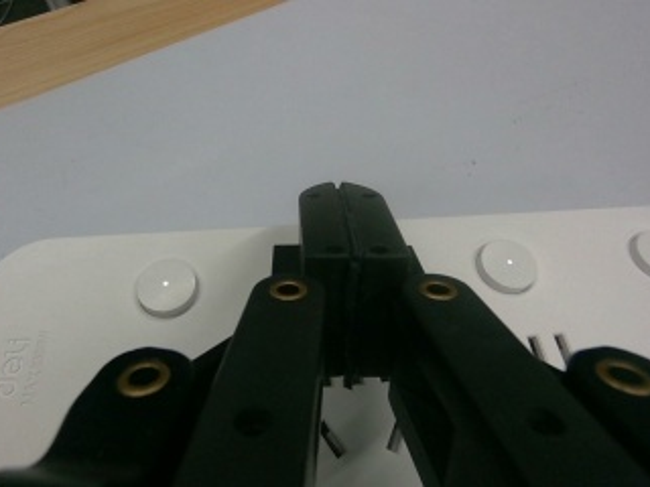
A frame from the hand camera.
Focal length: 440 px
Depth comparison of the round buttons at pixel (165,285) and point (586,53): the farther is point (586,53).
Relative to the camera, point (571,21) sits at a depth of 0.240 m.
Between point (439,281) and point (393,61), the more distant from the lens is point (393,61).
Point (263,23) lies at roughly 0.225 m from the camera.
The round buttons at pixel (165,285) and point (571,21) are 0.254 m apart.
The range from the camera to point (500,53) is 0.221 m.
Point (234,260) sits 0.112 m from the camera.
